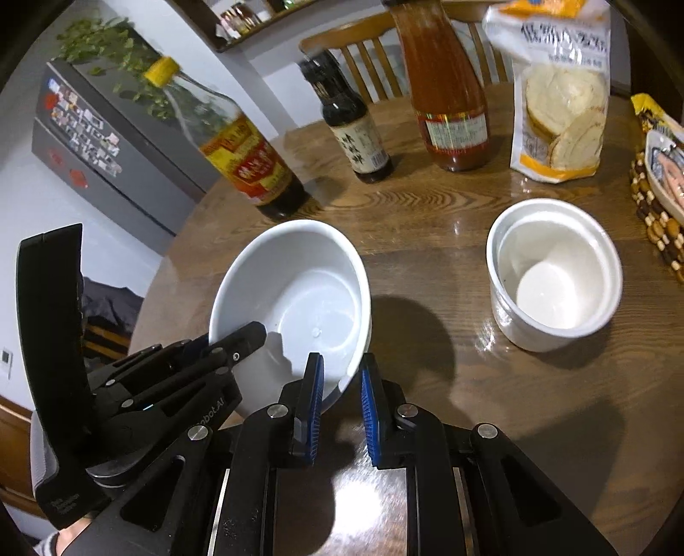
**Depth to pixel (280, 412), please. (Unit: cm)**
7.6 cm

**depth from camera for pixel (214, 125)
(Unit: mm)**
196 mm

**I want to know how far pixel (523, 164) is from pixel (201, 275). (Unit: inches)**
17.0 in

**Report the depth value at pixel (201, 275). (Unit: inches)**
14.1 in

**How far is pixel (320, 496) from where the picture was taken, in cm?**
15.7 cm

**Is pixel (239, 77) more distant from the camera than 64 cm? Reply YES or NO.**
YES

